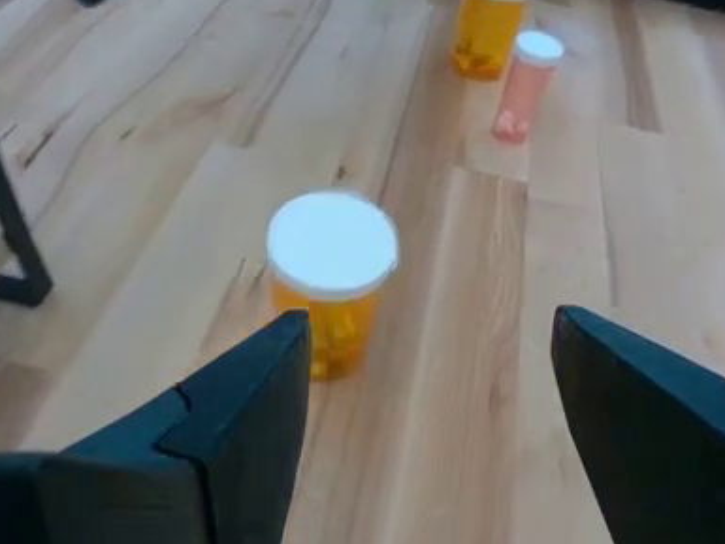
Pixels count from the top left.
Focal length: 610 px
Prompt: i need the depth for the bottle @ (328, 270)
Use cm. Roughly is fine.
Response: 20cm.

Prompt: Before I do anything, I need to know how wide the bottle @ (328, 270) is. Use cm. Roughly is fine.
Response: 4cm.

